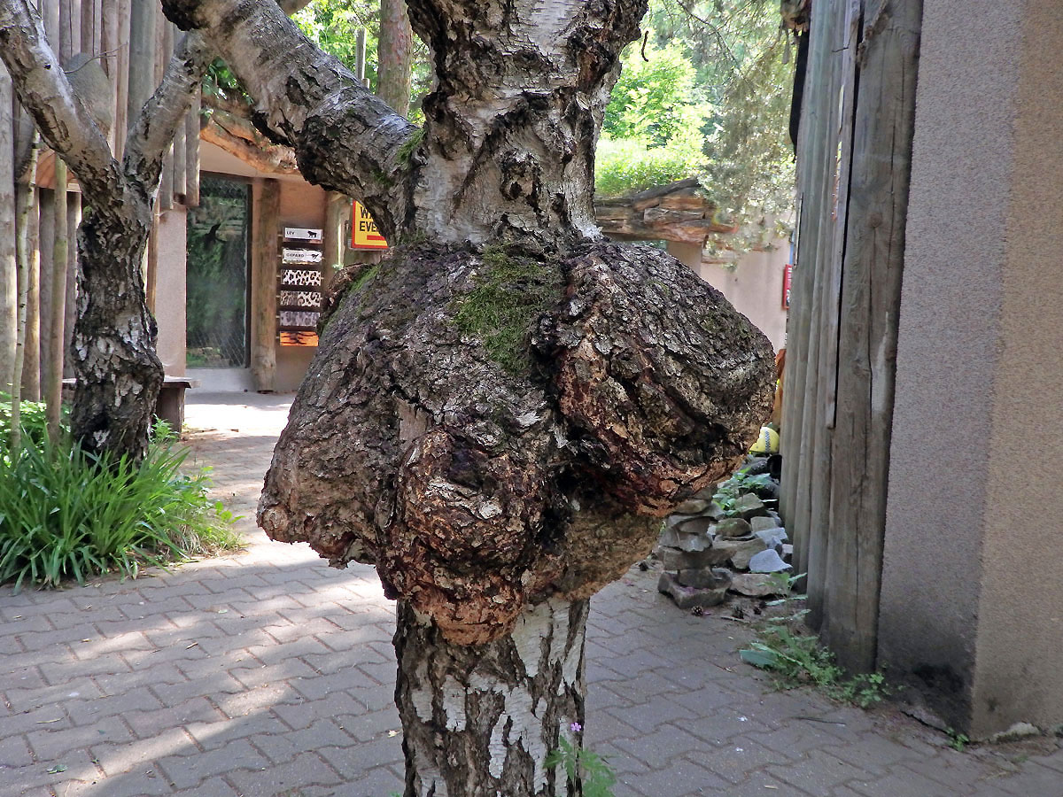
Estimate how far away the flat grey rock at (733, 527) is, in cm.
570.7
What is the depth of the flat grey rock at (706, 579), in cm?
502.7
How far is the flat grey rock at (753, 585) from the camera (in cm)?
509.8
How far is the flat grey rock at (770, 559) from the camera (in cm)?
534.0
